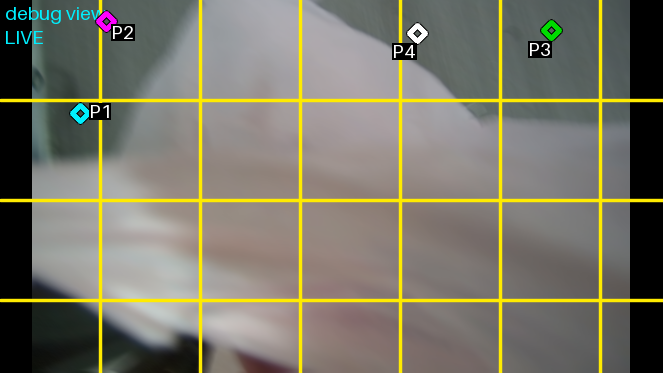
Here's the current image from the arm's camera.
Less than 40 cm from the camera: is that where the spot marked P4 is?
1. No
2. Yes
2. Yes
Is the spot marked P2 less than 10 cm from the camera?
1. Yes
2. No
2. No
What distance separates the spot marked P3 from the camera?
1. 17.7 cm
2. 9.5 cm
1. 17.7 cm
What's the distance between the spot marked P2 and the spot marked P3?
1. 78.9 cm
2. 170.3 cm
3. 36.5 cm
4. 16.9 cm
3. 36.5 cm
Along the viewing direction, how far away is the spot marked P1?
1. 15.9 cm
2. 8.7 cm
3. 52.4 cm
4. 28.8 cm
1. 15.9 cm
